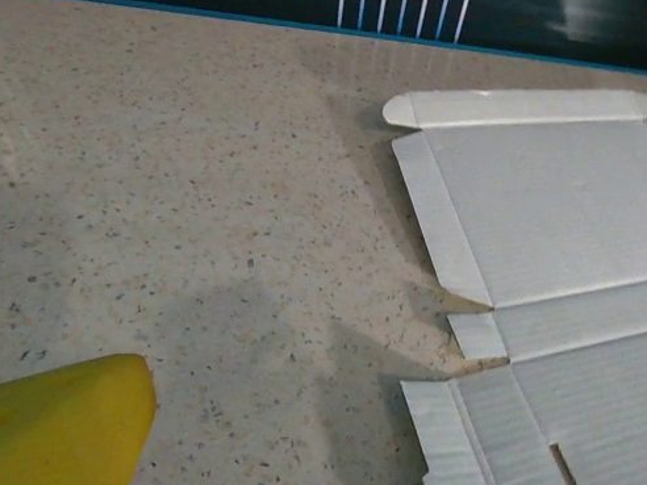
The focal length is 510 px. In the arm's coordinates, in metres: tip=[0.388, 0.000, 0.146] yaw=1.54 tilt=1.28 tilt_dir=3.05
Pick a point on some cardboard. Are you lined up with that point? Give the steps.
Cardboard: at (577, 216)
Where the gripper would land if lowered vertically: below the picture
Offset right in the picture ~ 0.138 m
Offset up in the picture ~ 0.189 m
Picture right, in the arm's axes = (cos(yaw), sin(yaw)) = (cos(1.54), sin(1.54)) = (0.031, 1.000)
Picture up, in the arm's axes = (-sin(yaw), cos(yaw)) = (-1.000, 0.031)
Move = offset right * picture right + offset up * picture up = 0.138 * (0.031, 1.000) + 0.189 * (-1.000, 0.031) = (-0.185, 0.144) m
Target = tip + move = (0.388, 0.000) + (-0.185, 0.144) = (0.203, 0.144) m
Length of the move = sqrt((-0.185)**2 + 0.144**2) = 0.234 m
Lined up (within 0.02 m)? 0.234 >= 0.02, so no
